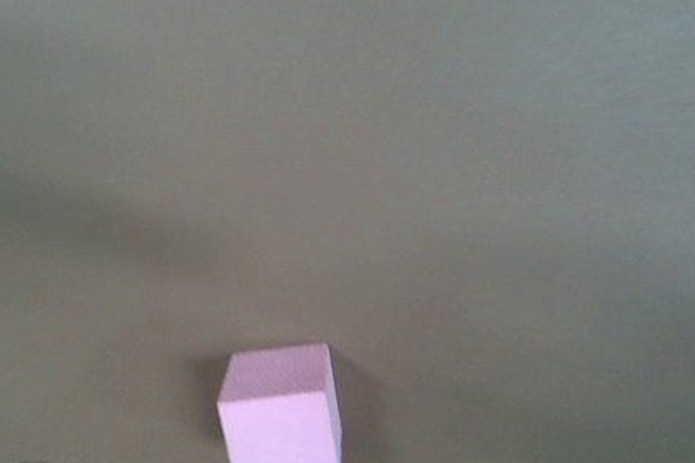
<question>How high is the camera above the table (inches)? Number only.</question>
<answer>14.0</answer>
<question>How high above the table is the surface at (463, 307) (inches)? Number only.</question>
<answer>0.0</answer>
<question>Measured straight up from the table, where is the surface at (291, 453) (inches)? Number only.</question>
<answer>2.4</answer>
